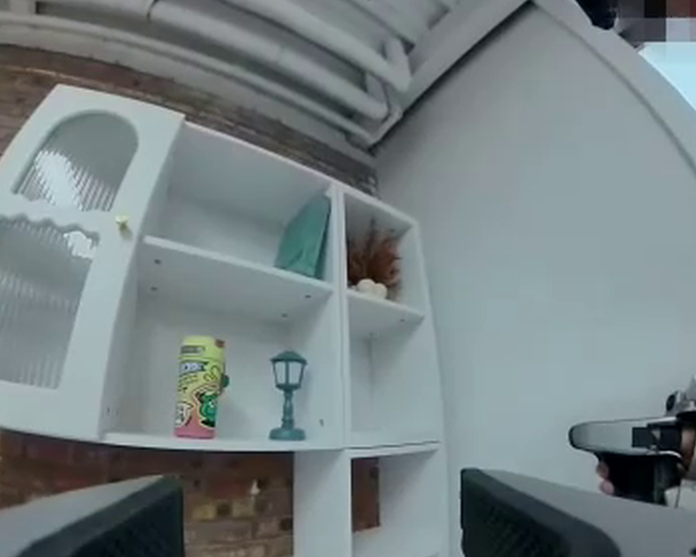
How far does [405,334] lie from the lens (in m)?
0.839

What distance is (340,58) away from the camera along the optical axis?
1.329m

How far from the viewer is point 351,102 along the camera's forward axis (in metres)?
1.220

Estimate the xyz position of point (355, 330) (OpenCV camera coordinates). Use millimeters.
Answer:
(24, 150, 867)

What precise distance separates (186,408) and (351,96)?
1.272 m

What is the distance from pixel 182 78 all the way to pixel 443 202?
1.203 m

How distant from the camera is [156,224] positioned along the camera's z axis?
2.059 feet

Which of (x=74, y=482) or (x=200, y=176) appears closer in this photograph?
(x=74, y=482)

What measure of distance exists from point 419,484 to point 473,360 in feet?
1.322

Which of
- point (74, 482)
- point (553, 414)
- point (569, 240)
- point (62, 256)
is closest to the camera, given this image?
point (62, 256)

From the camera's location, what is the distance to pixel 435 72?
4.120 ft

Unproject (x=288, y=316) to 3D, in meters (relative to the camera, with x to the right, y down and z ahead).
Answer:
(-0.153, 0.095, 0.756)

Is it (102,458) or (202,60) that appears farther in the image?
(202,60)

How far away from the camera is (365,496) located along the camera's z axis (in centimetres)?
76.4

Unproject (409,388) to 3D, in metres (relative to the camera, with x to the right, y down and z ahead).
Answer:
(0.171, 0.293, 0.770)

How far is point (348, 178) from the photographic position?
1447 mm

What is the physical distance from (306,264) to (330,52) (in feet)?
3.987

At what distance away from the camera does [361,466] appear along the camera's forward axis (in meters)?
0.806

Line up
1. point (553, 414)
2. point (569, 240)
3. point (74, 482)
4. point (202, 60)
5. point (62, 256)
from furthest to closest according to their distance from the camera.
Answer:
point (202, 60) → point (569, 240) → point (553, 414) → point (74, 482) → point (62, 256)

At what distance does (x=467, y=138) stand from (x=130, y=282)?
1232 millimetres

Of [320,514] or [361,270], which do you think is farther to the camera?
[361,270]

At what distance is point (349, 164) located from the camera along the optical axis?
1.517 metres

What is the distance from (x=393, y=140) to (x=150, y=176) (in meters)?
1.353
